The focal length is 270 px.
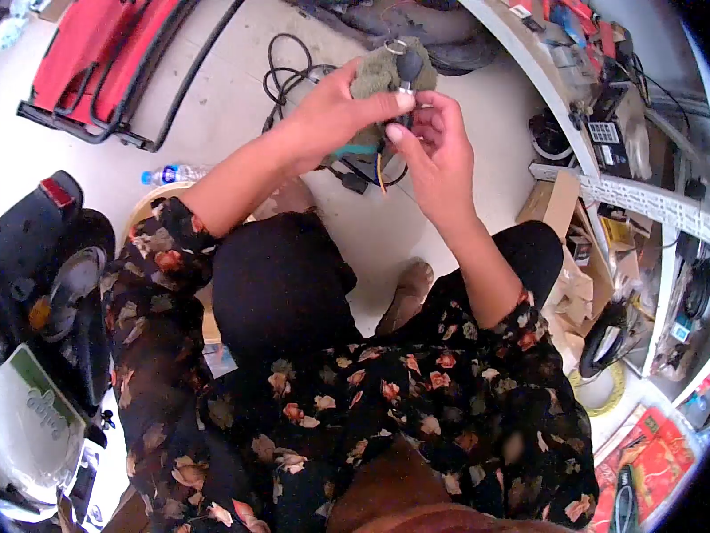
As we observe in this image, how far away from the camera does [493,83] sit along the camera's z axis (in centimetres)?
60.9

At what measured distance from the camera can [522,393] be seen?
211 millimetres

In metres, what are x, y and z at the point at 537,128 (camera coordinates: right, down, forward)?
(0.556, -0.398, 0.602)

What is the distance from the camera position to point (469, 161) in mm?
226

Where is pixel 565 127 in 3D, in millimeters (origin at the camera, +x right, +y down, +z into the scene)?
(499, -310, 430)

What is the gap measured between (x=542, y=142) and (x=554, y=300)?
0.664m

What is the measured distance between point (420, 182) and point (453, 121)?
2.63 inches

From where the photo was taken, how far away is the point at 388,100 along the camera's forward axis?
0.641ft

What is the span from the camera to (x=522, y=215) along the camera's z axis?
28.38 inches

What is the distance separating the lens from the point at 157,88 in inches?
17.29

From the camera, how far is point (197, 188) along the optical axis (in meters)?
0.204

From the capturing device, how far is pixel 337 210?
2.213ft

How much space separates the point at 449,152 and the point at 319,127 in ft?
0.372

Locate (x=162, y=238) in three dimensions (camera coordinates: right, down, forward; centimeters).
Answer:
(-17.3, -2.4, 20.1)

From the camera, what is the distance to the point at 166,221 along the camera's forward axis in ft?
0.652
